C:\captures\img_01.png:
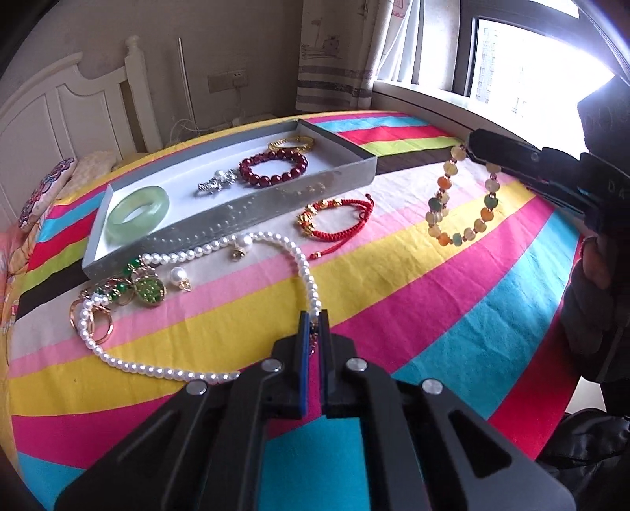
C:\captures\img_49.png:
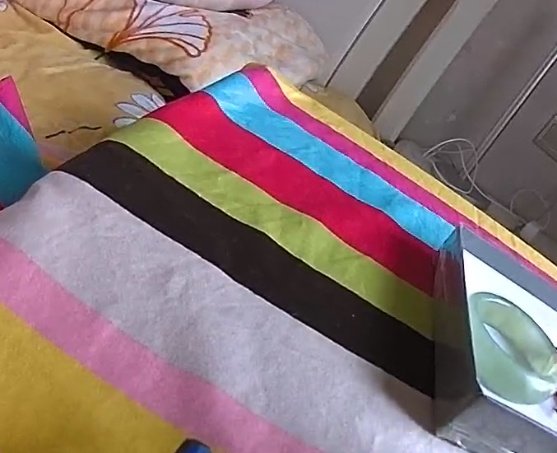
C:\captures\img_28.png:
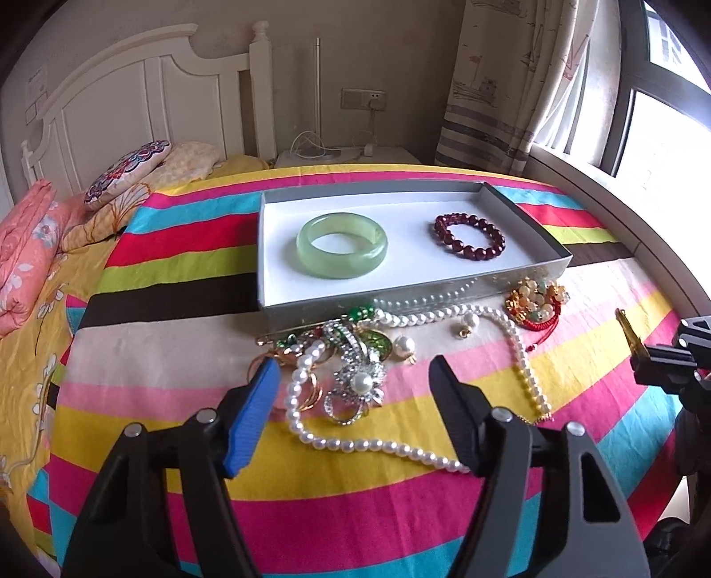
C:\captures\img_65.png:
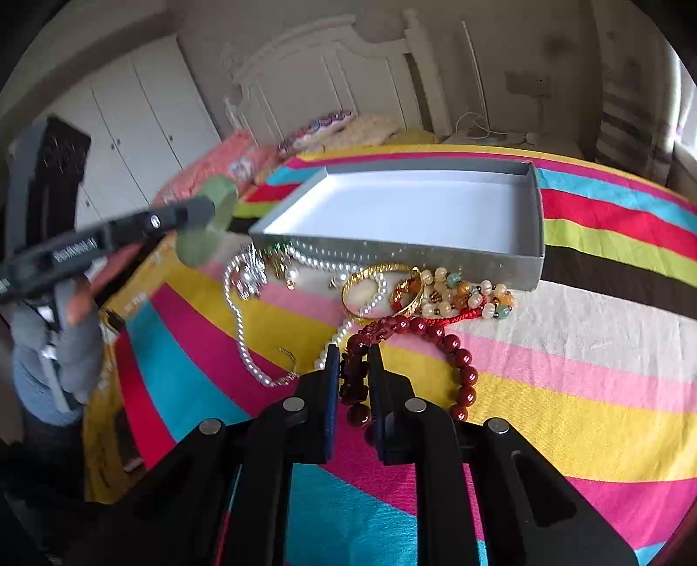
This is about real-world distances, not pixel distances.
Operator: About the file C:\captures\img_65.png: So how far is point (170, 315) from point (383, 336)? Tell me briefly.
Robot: Close to 28.6 centimeters.
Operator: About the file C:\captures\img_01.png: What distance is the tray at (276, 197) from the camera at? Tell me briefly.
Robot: 19.2 centimeters or so.
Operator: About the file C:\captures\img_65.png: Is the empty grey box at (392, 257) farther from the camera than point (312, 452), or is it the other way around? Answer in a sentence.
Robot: The empty grey box at (392, 257) is further.
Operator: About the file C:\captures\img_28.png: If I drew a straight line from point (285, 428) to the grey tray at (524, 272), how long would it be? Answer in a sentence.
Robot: I get 21.3 centimeters.
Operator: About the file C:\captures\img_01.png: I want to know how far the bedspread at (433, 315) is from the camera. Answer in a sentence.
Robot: I'd say 14.2 centimeters.
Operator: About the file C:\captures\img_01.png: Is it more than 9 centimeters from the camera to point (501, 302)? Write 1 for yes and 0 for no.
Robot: 1
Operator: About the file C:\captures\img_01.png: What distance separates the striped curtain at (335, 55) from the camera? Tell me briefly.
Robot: Close to 61.1 centimeters.
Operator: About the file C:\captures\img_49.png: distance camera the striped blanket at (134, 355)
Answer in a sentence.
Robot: I'd estimate 17.5 centimeters.
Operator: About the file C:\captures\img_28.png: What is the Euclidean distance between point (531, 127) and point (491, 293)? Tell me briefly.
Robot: 58.4 centimeters
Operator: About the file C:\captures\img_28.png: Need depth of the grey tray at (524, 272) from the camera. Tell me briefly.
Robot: Somewhere near 19.9 centimeters.
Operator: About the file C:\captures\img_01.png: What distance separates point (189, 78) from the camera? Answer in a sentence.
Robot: Its depth is about 70.6 centimeters.
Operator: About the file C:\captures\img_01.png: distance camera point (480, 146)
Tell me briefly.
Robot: 10.0 centimeters or so.
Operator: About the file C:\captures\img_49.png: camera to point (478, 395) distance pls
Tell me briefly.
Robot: About 18.5 centimeters from the camera.
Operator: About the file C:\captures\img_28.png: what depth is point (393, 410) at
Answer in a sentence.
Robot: That's 14.5 centimeters.
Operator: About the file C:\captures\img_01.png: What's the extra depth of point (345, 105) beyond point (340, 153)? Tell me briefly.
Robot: 46.6 centimeters behind.
